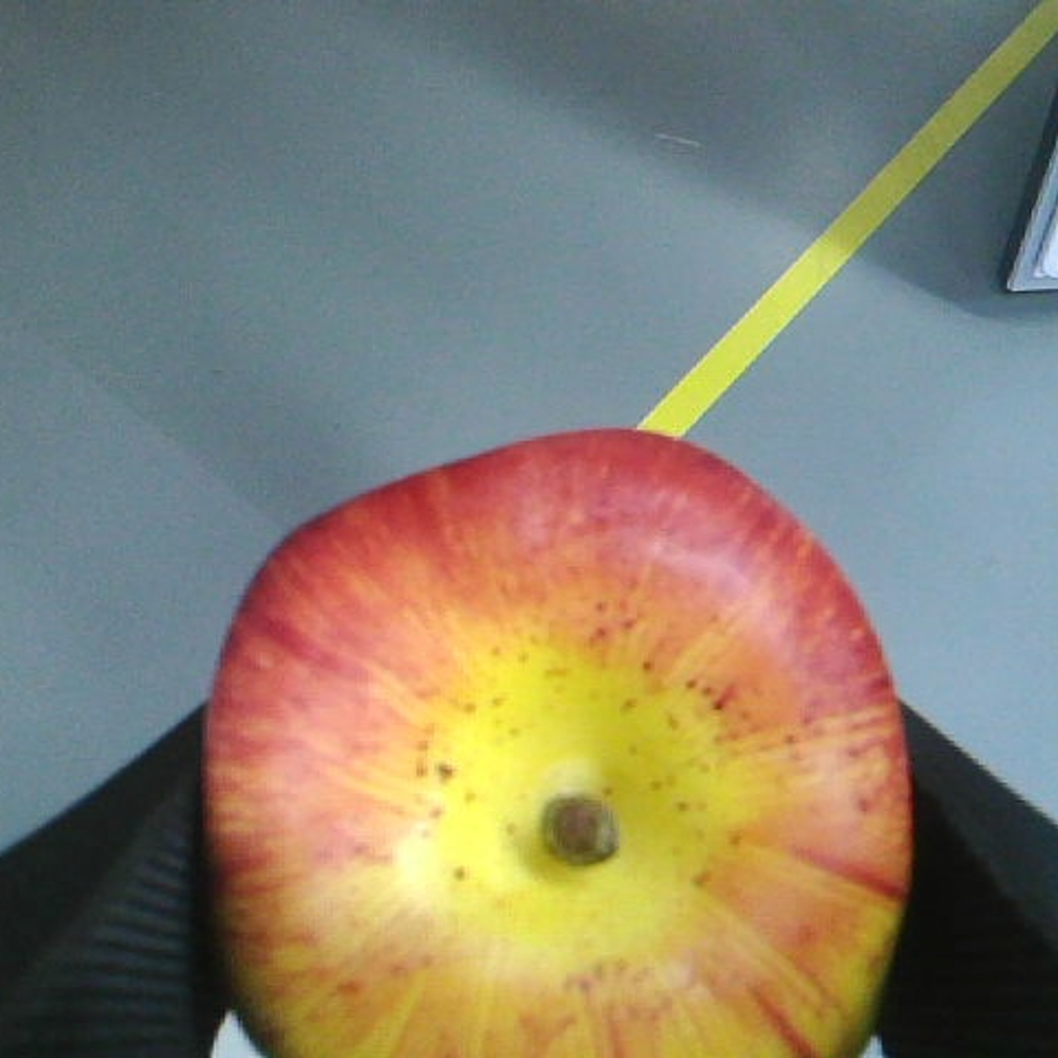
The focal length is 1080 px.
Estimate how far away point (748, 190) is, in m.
1.558
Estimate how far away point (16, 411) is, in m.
1.513
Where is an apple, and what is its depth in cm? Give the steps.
Pixel: (558, 765)
Edges: (206, 743), (902, 743)
Apparent span = 902 - 206 = 696 px
Physical span ≈ 6.3 cm
Depth = focal length × physical span / apparent span = 1080 × 6.3 / 696 = 9.8 cm
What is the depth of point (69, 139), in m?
1.828
